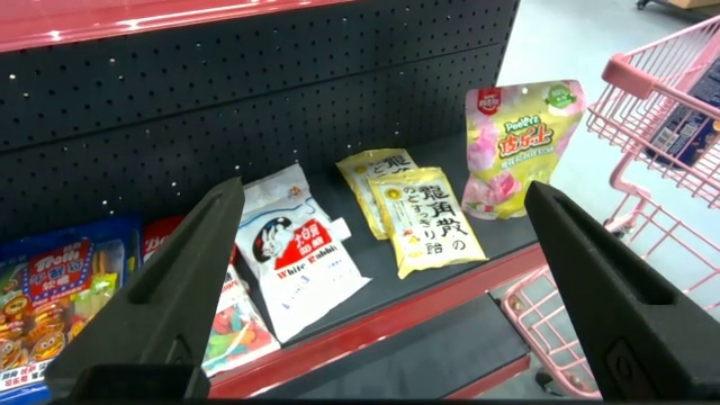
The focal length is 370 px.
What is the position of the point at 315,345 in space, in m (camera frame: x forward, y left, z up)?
(0.451, 0.055, -0.166)

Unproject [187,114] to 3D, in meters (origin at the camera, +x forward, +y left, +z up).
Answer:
(0.492, 0.233, 0.129)

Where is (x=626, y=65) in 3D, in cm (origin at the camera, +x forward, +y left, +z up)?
(48.9, -35.4, 19.4)

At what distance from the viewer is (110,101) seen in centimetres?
44.5

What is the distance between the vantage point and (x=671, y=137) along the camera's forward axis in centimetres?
50.2

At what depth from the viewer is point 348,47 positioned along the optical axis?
52.8 cm

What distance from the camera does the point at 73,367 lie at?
0.064 metres

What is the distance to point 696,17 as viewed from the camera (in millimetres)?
2574

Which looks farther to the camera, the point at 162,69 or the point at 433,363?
the point at 433,363

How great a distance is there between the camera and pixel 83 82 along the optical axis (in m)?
0.420

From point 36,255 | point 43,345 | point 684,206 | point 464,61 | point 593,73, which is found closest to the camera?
point 43,345

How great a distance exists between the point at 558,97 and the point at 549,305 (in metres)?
0.638

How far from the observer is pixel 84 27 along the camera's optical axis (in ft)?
0.474

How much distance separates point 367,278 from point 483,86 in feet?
1.418

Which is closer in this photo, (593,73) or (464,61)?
(464,61)

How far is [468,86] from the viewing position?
66.6cm

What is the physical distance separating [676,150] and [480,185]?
10.33 inches

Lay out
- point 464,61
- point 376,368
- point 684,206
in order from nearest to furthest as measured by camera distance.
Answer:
1. point 464,61
2. point 376,368
3. point 684,206

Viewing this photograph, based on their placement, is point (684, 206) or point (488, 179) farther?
point (684, 206)

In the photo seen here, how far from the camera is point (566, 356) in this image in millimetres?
842

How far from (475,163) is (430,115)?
0.617 ft

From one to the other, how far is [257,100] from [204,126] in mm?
82

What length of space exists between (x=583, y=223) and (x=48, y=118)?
21.61 inches
